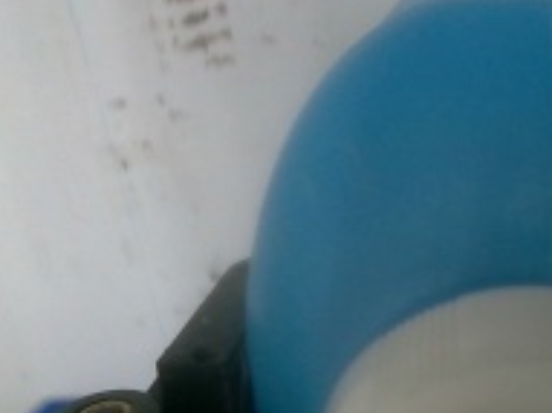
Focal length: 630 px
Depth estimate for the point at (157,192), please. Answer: Roughly 14.0 inches.
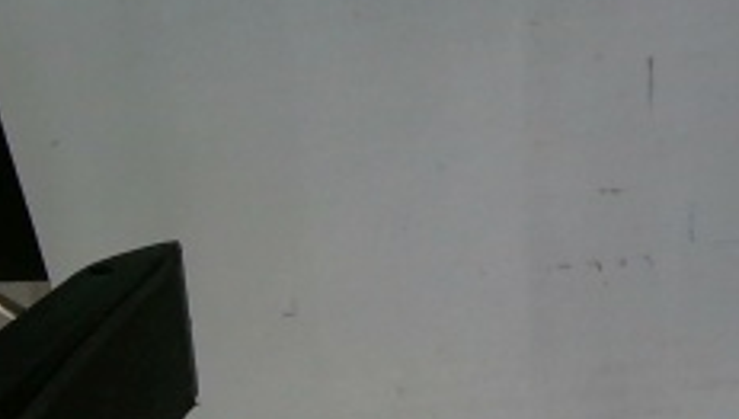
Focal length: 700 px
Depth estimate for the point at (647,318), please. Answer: Roughly 9.6 inches.
